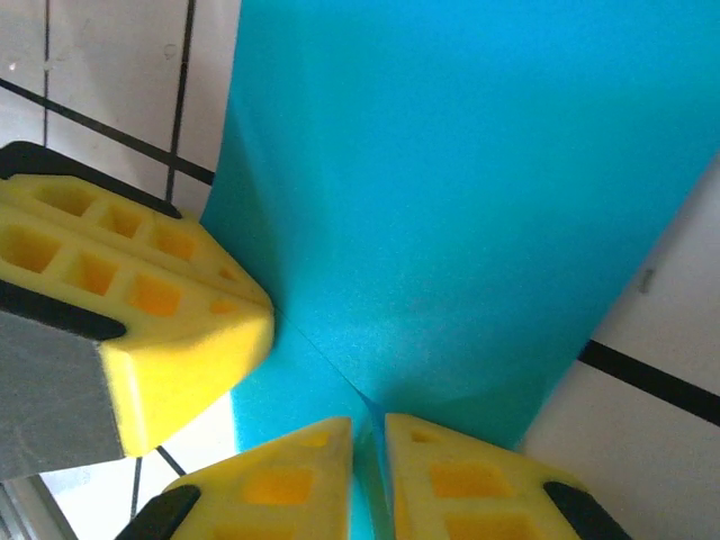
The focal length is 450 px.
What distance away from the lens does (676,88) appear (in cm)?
5.9

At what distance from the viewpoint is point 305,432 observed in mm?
82

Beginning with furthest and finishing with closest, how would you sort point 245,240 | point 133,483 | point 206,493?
point 133,483, point 245,240, point 206,493

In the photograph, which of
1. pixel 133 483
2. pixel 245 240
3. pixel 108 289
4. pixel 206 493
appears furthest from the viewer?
pixel 133 483

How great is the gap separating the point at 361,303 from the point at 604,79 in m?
0.059

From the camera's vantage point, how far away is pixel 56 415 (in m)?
0.085

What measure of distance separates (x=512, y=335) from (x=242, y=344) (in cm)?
6.0

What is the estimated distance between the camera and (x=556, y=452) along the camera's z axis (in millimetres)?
76

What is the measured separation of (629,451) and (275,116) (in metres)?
0.098

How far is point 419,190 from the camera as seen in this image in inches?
3.34

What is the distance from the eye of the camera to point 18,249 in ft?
0.282

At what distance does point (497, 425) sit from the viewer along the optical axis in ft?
0.265

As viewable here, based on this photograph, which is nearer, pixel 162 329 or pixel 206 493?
pixel 206 493

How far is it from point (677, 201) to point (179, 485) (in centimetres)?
8.2

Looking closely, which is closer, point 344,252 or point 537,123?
point 537,123

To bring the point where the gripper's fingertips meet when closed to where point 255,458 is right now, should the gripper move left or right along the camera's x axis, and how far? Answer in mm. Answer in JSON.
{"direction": "left", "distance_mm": 19}

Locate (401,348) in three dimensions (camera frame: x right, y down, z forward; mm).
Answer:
(9, 15, 91)

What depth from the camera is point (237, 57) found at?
11.1 cm

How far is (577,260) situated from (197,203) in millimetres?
104

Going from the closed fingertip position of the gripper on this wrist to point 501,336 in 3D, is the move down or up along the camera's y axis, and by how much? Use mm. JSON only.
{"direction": "up", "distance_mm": 23}

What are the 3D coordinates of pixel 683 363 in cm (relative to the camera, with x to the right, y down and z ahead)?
(4.7, 1.3, 6.3)

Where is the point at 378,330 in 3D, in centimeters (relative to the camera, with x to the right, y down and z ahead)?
(0.4, 1.2, 9.4)

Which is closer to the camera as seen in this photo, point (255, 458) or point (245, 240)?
point (255, 458)

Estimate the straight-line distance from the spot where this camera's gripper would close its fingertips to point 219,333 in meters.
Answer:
0.039

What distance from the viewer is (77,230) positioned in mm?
93

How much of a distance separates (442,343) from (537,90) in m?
0.047

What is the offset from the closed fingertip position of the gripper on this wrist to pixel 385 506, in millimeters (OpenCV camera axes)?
(4, 16, 3)
